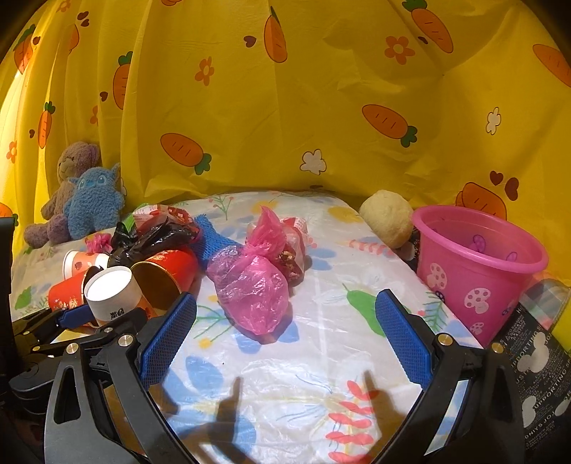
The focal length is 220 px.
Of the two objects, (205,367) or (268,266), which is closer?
(205,367)

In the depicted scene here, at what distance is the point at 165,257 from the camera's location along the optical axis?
8.71 inches

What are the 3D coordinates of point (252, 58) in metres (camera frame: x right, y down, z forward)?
(-0.067, -0.372, 0.356)

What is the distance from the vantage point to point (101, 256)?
231 mm

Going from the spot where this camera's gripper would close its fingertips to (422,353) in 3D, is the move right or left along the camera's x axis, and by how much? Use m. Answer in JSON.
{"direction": "right", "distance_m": 0.049}

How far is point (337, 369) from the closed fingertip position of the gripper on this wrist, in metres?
0.095

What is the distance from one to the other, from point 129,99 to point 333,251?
570 mm

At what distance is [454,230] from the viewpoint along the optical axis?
1.050 feet

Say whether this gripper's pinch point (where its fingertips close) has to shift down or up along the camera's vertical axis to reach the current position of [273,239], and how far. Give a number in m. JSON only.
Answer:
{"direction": "up", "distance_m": 0.031}

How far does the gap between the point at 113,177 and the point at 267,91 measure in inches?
18.51

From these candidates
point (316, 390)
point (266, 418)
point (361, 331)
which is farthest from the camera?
point (361, 331)

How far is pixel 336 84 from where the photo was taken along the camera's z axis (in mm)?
470

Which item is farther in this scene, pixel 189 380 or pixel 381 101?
pixel 381 101

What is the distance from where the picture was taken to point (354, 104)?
48.9 cm

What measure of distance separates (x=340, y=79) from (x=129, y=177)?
61.1 centimetres

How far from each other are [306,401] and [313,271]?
179mm

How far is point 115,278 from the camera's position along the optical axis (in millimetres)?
148

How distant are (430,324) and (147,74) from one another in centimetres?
73.2

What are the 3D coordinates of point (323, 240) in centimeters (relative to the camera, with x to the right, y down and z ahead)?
(6.6, 1.1, 36.3)

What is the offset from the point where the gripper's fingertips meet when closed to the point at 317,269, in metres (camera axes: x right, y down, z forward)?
(0.045, 0.012, 0.167)

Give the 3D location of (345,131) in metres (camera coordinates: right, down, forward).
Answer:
(0.157, -0.261, 0.502)

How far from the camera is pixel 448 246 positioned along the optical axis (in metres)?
0.185

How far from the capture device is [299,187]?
56.0 centimetres

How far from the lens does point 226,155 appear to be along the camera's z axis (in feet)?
1.698

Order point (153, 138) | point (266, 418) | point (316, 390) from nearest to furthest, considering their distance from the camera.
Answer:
point (266, 418) < point (316, 390) < point (153, 138)

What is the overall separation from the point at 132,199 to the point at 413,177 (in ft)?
2.607

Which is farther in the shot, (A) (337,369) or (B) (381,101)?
(B) (381,101)
